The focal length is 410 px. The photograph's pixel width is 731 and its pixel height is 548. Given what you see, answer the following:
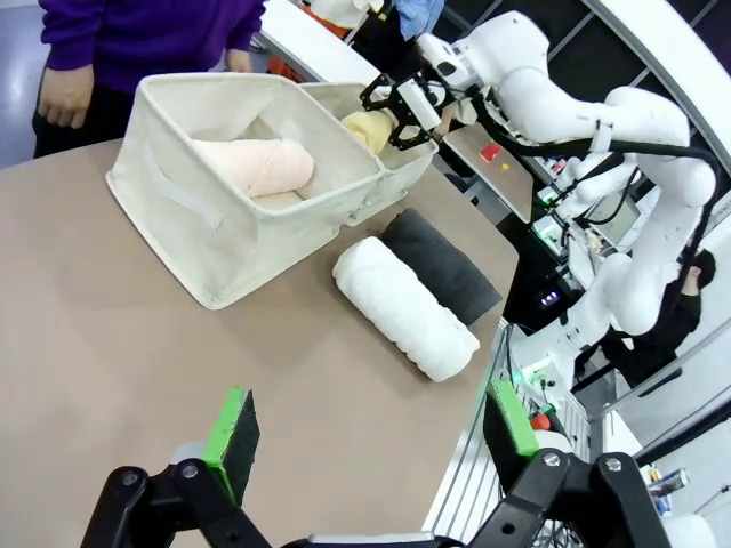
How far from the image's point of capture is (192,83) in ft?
1.345

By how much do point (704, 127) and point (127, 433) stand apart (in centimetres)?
477.1

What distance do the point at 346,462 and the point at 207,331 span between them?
0.191m

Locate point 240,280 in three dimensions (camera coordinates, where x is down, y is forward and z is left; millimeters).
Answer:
(0, 407, 125)

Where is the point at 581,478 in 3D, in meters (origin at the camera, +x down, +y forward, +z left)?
(0.052, 0.089, -0.057)

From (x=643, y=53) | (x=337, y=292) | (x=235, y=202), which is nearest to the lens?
(x=235, y=202)

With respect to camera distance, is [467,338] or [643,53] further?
[643,53]

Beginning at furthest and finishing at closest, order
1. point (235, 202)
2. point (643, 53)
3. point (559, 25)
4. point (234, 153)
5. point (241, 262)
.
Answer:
point (559, 25), point (643, 53), point (234, 153), point (241, 262), point (235, 202)

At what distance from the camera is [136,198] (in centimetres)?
39.9

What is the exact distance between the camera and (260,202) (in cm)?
55.7

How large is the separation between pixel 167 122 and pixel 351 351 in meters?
0.325

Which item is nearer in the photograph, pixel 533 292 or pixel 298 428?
pixel 298 428

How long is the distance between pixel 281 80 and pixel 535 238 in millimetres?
1691

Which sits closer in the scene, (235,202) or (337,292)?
(235,202)

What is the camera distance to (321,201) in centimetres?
40.7

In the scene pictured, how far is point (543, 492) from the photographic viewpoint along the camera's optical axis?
0.081m

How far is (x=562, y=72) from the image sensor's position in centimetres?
369.2

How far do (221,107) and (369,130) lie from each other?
0.799ft

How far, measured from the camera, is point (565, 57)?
11.862ft

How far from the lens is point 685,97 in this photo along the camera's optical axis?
9.719 ft

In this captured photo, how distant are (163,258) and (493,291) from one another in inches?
19.42

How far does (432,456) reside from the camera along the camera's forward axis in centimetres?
46.4

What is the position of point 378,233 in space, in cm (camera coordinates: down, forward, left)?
(-8.0, 70.4, -2.4)
